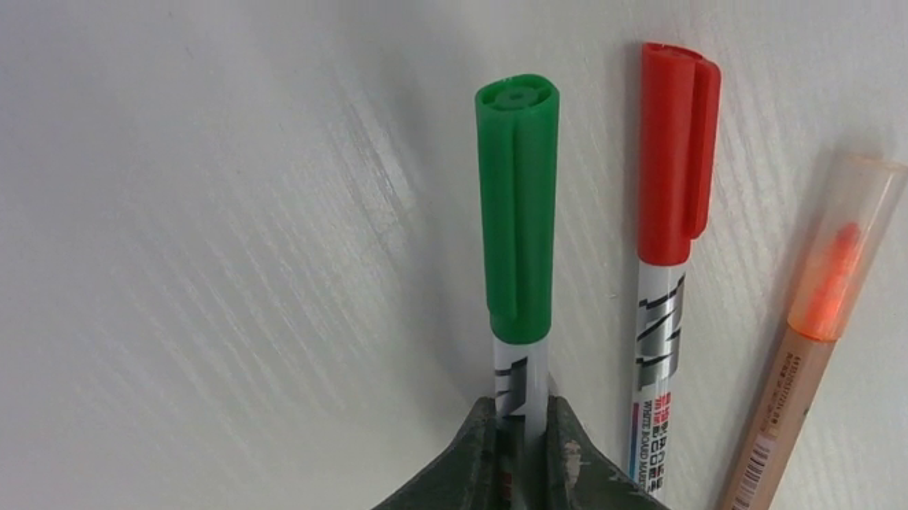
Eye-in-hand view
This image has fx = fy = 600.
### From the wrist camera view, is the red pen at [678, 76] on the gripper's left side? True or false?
False

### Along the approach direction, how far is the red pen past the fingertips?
2.1 cm

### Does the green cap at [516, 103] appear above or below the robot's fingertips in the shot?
Above

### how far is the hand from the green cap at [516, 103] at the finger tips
8.3 cm

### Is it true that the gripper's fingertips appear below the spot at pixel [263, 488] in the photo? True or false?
False

